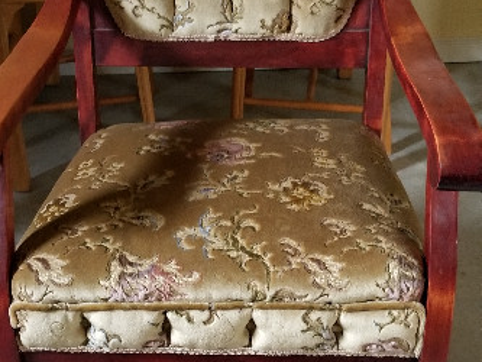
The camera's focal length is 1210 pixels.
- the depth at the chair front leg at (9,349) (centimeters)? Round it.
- 162 centimeters
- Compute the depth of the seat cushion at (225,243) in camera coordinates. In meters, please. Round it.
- 1.60 meters
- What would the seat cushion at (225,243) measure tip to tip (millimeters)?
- 528 millimeters
